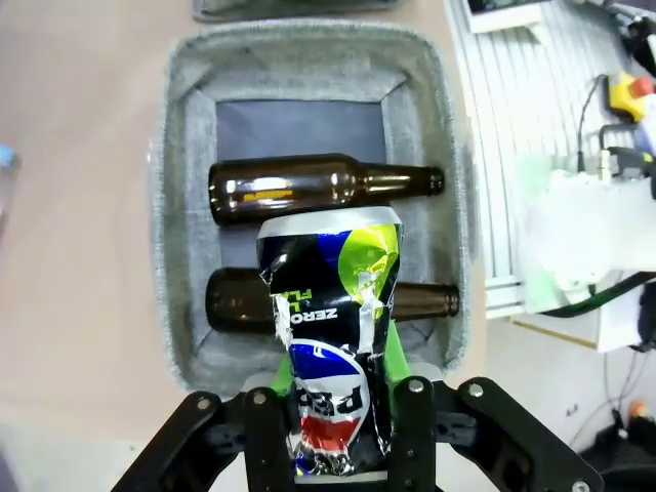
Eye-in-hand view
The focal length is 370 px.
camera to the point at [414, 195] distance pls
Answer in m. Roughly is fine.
About 0.30 m from the camera.

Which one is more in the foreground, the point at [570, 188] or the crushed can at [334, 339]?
Pretty sure it's the crushed can at [334, 339].

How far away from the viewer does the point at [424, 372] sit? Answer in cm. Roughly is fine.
It's 12 cm away.

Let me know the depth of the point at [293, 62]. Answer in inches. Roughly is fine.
Estimated at 12 in.

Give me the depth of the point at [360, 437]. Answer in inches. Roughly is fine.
Depth: 5 in.

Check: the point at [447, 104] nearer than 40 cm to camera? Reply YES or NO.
YES

